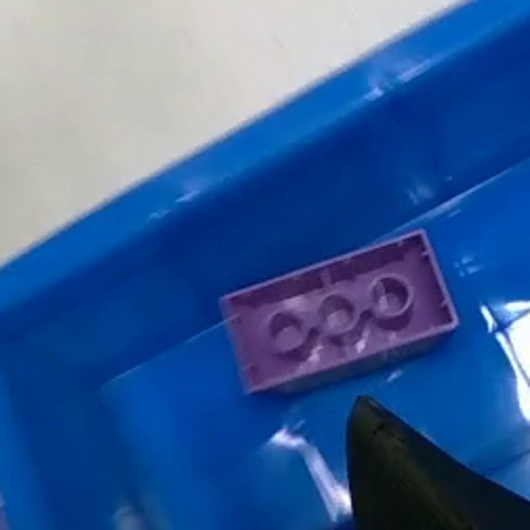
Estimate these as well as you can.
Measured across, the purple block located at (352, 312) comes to 0.033 m.
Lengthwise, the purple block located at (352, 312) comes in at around 0.064 m.
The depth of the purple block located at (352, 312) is 0.244 m.
